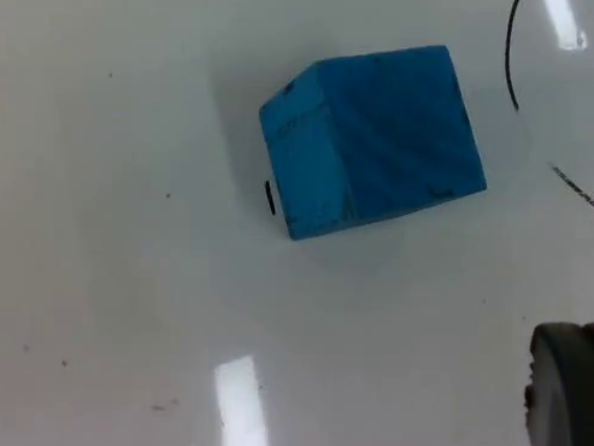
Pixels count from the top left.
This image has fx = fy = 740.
### Can I get the width of the blue cube?
(A) 23.4 cm
(B) 12.7 cm
(C) 6.9 cm
C

### Tell me which of the blue cube and the circle is more distant from the lens.
(A) the blue cube
(B) the circle
B

